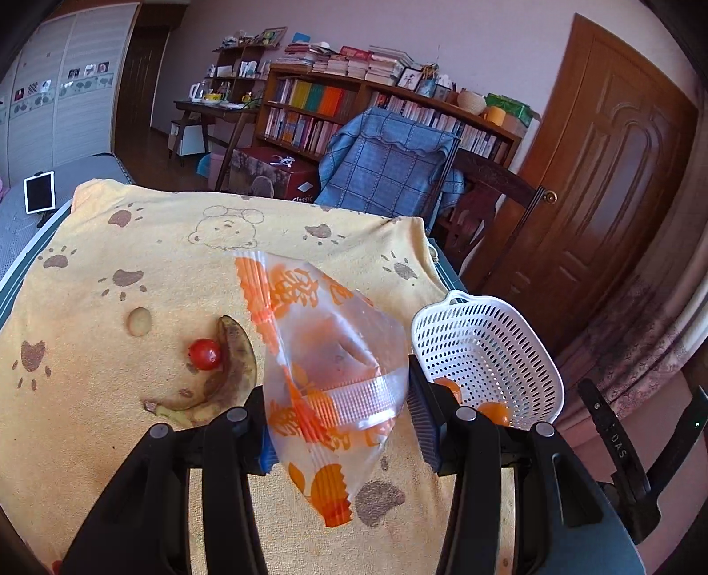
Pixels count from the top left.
The surface at (480, 75) appears at a camera distance of 985 mm.
The distance separating the surface at (300, 105) and the surface at (308, 129) is roughly 213 mm.
The camera sees the surface at (300, 105) at a depth of 1491 mm.
As far as I can tell, the surface at (158, 118) is 3130 mm from the camera.
The surface at (402, 133) and the surface at (333, 230) differ in depth, and the closer of them is the surface at (333, 230).
Measured from the camera, the surface at (363, 97) is 1183 mm away.
